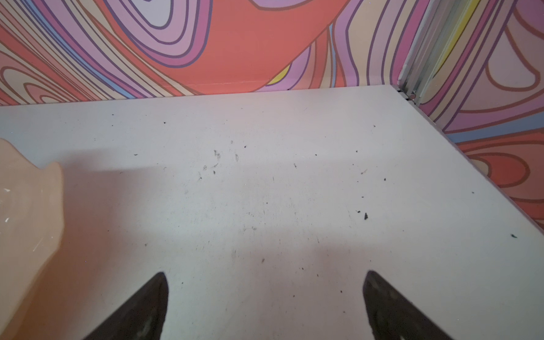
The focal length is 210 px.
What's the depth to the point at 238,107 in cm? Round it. 34 centimetres
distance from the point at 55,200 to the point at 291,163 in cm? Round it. 21 centimetres
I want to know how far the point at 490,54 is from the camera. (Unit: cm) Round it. 29 centimetres
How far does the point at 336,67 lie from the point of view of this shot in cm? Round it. 40 centimetres
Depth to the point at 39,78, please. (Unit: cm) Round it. 36 centimetres
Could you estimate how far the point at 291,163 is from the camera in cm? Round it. 25 centimetres
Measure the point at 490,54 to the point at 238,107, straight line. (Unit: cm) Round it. 36 centimetres
